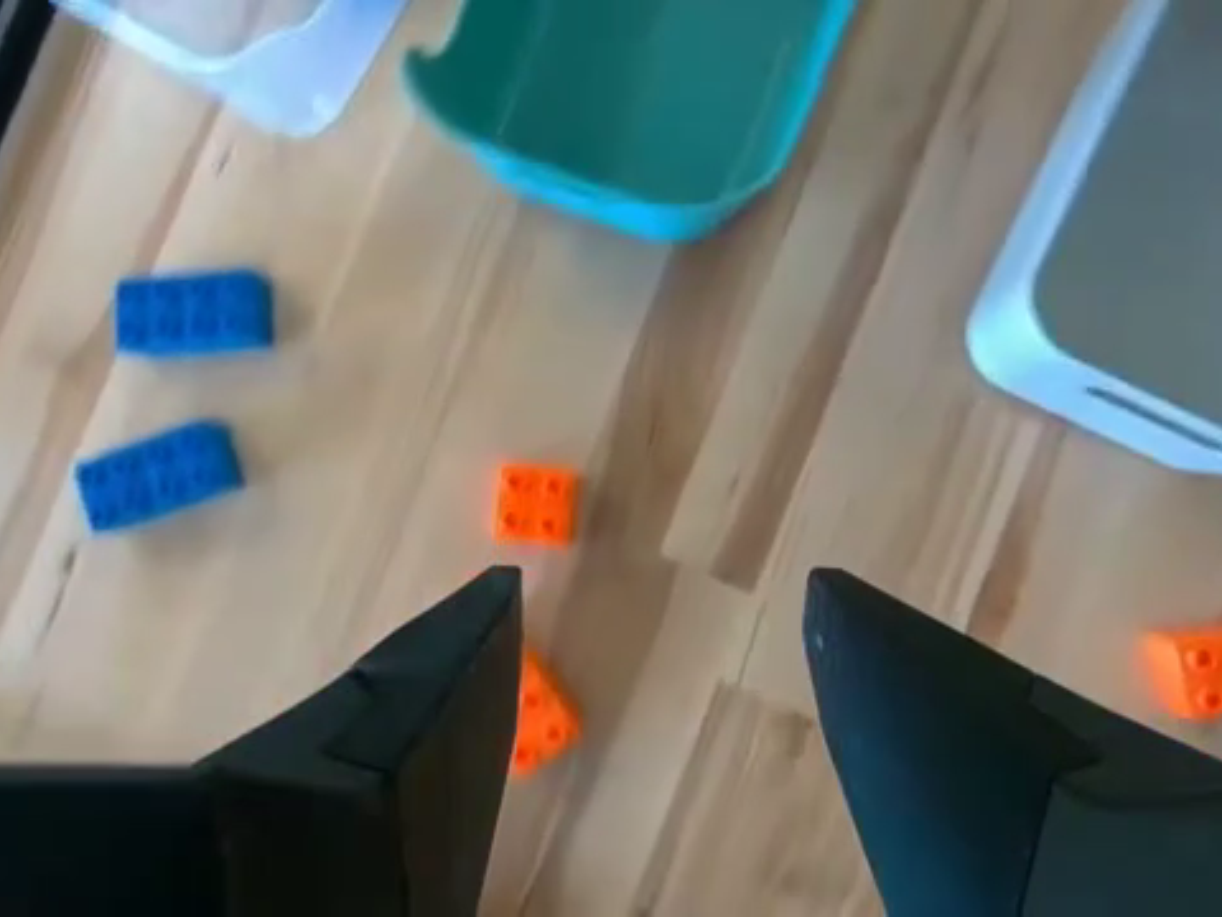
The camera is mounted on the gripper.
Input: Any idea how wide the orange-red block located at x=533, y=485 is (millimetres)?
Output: roughly 33 mm
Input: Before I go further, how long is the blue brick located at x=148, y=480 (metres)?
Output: roughly 0.07 m
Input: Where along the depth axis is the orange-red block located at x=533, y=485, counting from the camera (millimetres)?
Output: roughly 342 mm
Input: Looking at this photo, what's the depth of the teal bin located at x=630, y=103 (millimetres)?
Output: roughly 364 mm
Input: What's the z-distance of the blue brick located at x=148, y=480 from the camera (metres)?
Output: roughly 0.35 m
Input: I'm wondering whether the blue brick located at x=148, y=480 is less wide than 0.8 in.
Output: no
